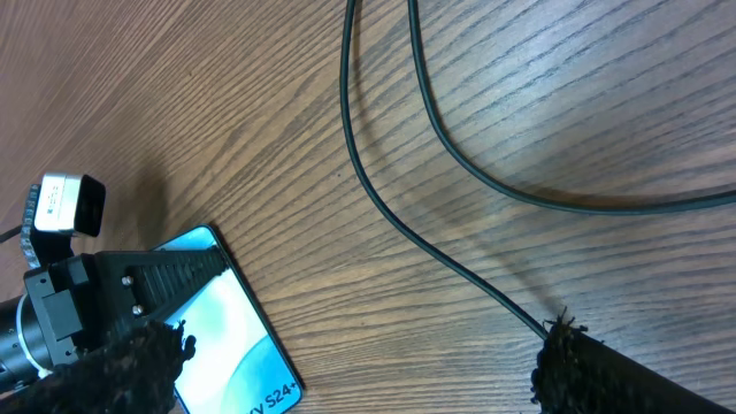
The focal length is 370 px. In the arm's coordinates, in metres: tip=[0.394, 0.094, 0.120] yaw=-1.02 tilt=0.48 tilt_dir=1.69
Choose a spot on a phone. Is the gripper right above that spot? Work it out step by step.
Phone: pixel (238, 378)
Going straight down, the gripper lands at: (465, 219)
Gap right in the picture: about -0.170 m
Gap up in the picture: about -0.155 m
Picture right, in the arm's axes = (cos(yaw), sin(yaw)) = (cos(-1.02), sin(-1.02)) = (0.523, -0.852)
Picture up, in the arm's axes = (-sin(yaw), cos(yaw)) = (0.852, 0.523)
Move = gap right * picture right + gap up * picture up = -0.170 * (0.523, -0.852) + (-0.155) * (0.852, 0.523) = (-0.221, 0.064) m
Target = tip + move = (0.394, 0.094) + (-0.221, 0.064) = (0.173, 0.158) m
Length of the move = sqrt((-0.221)^2 + 0.064^2) = 0.230 m
Lined up (within 0.02 m)? 0.230 >= 0.02, so no
